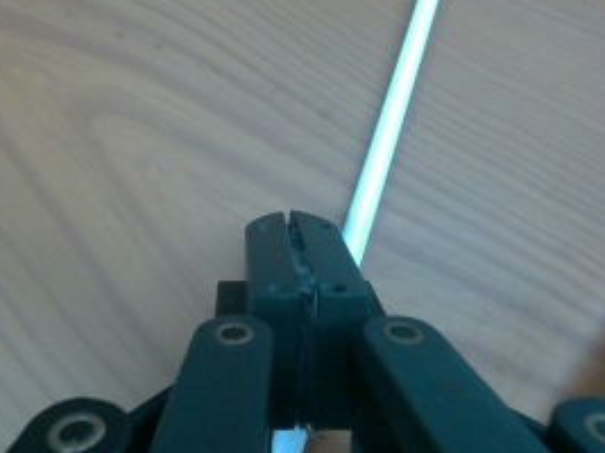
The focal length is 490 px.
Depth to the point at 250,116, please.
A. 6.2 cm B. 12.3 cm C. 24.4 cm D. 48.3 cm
B. 12.3 cm
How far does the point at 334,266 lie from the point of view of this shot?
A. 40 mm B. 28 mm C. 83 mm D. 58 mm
C. 83 mm
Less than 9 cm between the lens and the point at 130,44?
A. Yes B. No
B. No
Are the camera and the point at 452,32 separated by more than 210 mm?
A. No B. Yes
A. No
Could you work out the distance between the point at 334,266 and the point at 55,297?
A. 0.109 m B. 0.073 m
B. 0.073 m
